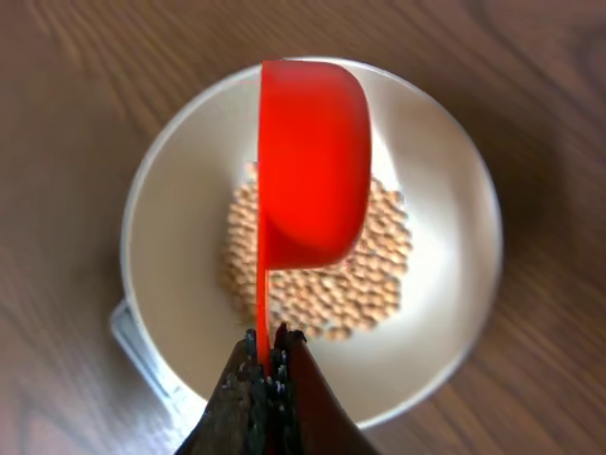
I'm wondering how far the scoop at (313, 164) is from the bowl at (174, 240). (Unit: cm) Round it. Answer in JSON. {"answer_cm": 15}
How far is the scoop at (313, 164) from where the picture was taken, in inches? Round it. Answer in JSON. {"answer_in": 4}
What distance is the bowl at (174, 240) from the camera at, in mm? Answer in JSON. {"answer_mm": 221}
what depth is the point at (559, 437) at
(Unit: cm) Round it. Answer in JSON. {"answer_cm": 24}
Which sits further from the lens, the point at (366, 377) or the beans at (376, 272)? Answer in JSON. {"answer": "beans at (376, 272)"}
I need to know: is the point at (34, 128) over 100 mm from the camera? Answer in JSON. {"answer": true}
